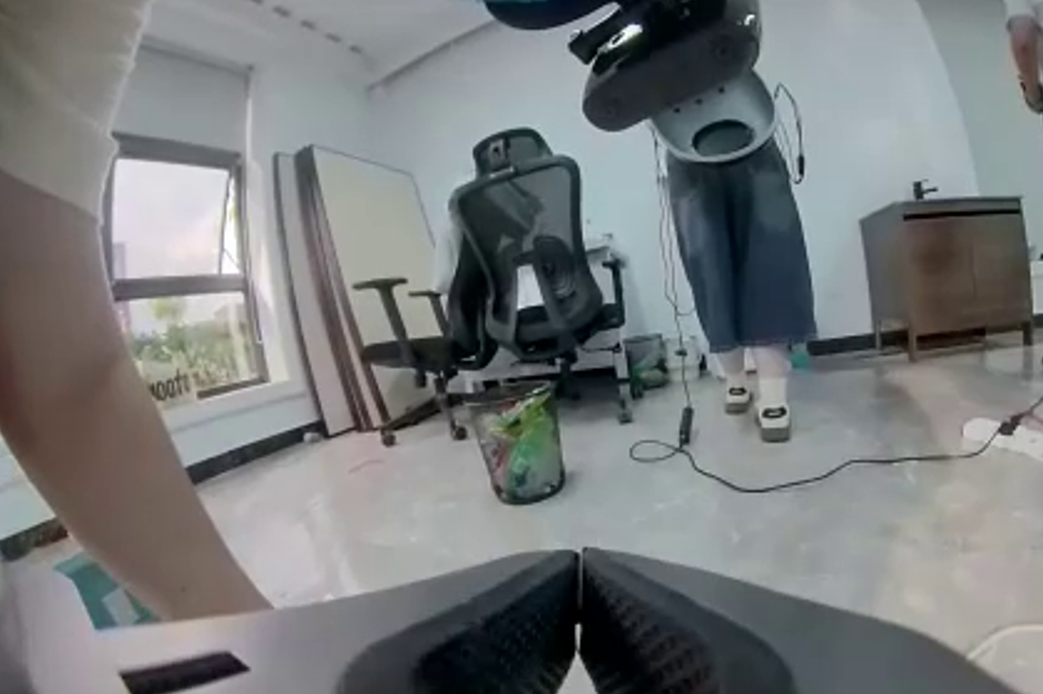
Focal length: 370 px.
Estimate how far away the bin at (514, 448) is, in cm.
98.2
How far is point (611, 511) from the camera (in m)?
0.82
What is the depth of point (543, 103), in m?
2.35
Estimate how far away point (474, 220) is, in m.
1.47
